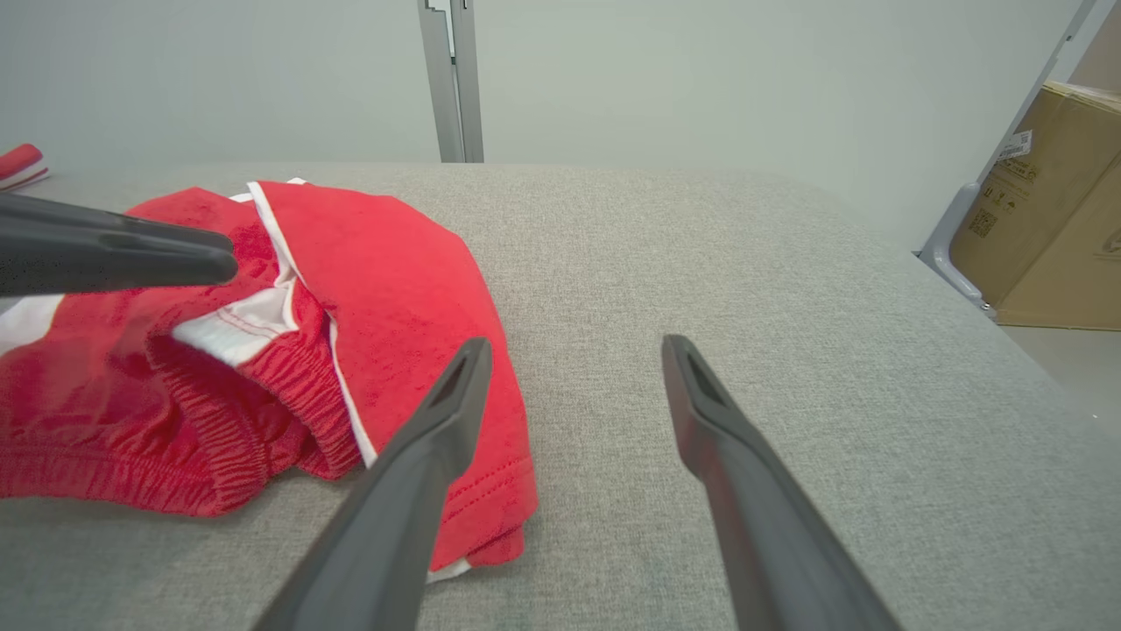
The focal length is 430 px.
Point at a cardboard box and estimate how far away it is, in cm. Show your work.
Location: (1037, 239)
Endpoints: (1036, 99), (1036, 325)
Size in the image = 325 - 99 = 226 px
True size ~ 39.9 cm
Distance = focal length * true size / size in the image = 430 * 39.9 / 226 = 75.9 cm
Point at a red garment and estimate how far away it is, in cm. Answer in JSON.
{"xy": [177, 393], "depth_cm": 13.0}
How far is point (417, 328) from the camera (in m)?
0.15
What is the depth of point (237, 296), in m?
0.14
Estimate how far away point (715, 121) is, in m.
0.67
